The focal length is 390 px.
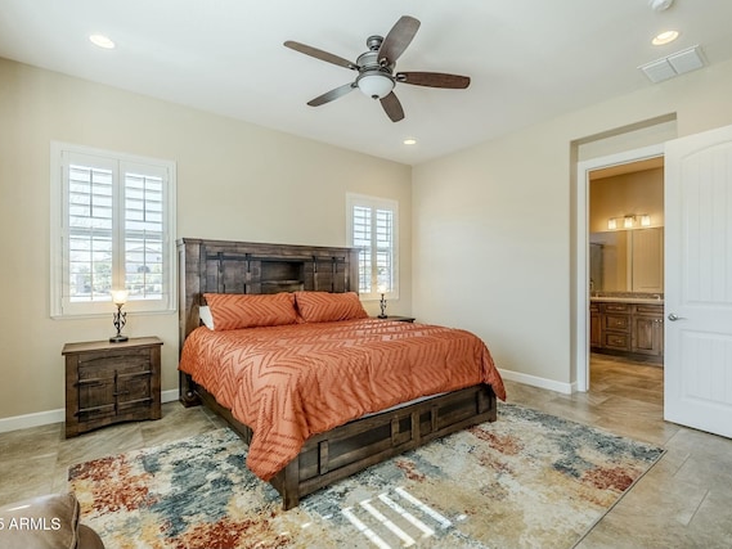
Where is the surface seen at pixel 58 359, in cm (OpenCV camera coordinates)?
(-267, 74, 345)

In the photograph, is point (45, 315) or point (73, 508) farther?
point (45, 315)

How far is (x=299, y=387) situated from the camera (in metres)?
2.21

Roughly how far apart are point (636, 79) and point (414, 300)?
380 centimetres

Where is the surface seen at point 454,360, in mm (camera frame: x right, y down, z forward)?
(710, 685, 3041)

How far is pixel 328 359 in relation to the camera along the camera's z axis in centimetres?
242

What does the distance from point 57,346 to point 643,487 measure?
455cm

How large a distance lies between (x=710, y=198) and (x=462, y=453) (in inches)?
112

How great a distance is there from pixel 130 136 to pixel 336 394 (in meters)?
3.22

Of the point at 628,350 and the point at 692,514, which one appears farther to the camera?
the point at 628,350

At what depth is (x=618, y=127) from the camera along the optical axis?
3.71 metres

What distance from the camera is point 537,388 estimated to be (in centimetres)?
431

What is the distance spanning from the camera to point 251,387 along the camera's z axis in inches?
94.2

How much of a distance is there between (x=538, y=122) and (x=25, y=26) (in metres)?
4.62

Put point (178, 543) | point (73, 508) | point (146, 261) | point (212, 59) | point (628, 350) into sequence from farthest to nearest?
point (628, 350), point (146, 261), point (212, 59), point (178, 543), point (73, 508)

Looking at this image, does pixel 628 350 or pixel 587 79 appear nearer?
pixel 587 79

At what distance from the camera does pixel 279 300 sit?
13.4 feet

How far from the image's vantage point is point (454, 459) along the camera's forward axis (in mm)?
2645

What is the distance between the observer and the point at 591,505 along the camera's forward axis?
2.09 metres

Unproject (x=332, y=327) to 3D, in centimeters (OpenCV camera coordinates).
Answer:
(-32, 51, 377)

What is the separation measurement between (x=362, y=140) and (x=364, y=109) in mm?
952

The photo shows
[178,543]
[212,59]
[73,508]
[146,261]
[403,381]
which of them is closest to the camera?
[73,508]

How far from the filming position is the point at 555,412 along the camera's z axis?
3.55 metres
